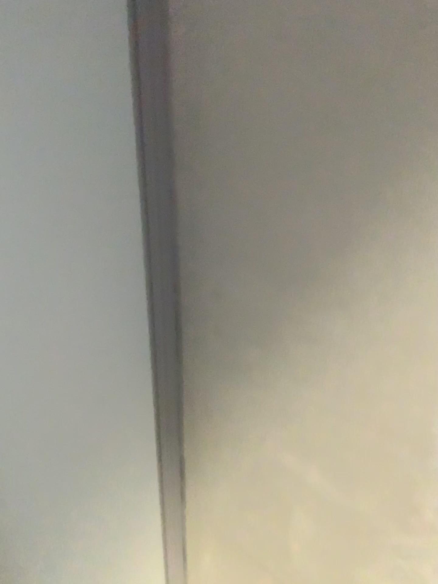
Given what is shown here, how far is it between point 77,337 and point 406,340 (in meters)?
0.31

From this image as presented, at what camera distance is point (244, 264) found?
0.55 metres

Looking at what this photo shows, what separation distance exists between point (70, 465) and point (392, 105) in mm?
450

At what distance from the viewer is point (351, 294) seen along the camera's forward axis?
1.56ft

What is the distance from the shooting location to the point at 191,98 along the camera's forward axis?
511mm

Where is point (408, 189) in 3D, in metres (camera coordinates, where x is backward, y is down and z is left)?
(-0.41, -0.08, -0.16)

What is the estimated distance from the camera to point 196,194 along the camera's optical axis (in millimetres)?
555

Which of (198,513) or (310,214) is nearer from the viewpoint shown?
(310,214)

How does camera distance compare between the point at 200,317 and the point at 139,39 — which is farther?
the point at 200,317

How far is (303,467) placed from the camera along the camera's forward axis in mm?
588

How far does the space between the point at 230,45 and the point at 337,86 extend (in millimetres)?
120

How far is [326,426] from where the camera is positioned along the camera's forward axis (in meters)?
0.55

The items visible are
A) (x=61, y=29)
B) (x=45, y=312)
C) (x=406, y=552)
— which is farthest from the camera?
(x=406, y=552)

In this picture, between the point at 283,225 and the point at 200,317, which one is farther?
the point at 200,317

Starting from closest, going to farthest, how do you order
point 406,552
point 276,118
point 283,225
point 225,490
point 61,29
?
point 61,29, point 276,118, point 283,225, point 406,552, point 225,490

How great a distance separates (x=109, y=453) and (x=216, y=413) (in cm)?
16

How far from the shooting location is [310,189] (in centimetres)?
47

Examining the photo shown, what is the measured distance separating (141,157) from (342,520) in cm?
47

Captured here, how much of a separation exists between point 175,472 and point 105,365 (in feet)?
0.92

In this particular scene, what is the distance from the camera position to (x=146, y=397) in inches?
23.6

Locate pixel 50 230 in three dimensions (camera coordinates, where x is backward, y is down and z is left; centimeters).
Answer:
(-41, -5, 14)

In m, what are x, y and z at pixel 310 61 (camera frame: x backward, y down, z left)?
(-0.43, -0.20, -0.08)

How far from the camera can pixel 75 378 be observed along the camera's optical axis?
1.55 feet
